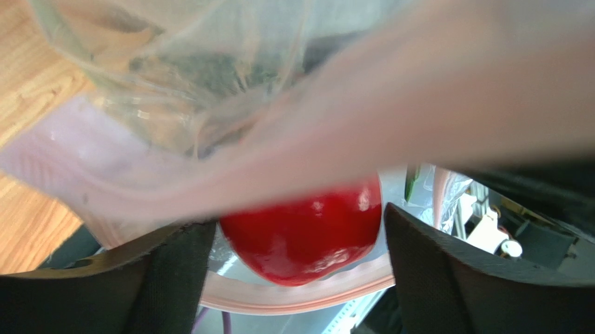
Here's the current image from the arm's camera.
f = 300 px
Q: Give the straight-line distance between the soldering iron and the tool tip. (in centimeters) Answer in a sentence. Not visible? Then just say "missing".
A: missing
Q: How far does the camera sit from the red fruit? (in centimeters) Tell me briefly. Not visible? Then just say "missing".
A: Estimated at 12.1 centimeters.
